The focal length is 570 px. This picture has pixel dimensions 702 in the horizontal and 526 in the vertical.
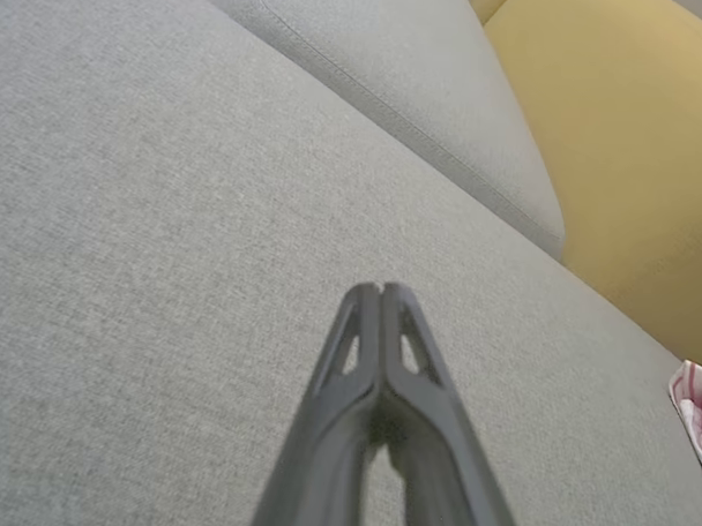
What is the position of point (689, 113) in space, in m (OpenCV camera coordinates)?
(0.485, -0.214, 0.774)

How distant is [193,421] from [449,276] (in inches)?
7.80

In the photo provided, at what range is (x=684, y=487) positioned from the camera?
1.231ft

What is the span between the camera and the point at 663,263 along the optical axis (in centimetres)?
71.3

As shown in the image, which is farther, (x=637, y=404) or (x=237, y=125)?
(x=637, y=404)

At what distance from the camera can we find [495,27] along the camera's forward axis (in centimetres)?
149.3

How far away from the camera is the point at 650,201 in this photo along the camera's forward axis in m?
0.748

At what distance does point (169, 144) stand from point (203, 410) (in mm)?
125

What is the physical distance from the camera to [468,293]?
345 mm

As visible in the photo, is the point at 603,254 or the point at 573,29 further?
the point at 573,29

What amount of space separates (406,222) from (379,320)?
0.875 ft

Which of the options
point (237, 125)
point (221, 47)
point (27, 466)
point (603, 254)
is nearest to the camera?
point (27, 466)

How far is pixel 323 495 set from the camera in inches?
2.48

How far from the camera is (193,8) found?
37.8 cm

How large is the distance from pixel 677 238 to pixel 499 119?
286mm

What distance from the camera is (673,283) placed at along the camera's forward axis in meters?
0.716

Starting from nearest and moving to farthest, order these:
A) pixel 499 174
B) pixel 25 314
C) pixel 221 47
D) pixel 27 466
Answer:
pixel 27 466, pixel 25 314, pixel 221 47, pixel 499 174

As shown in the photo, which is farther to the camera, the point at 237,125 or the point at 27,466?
the point at 237,125

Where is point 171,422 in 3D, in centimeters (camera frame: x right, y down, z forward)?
(-5.6, 5.0, 18.0)

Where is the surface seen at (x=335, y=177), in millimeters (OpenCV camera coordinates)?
(-9, -51, 333)

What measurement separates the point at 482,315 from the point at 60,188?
0.235 metres

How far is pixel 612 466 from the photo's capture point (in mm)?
329
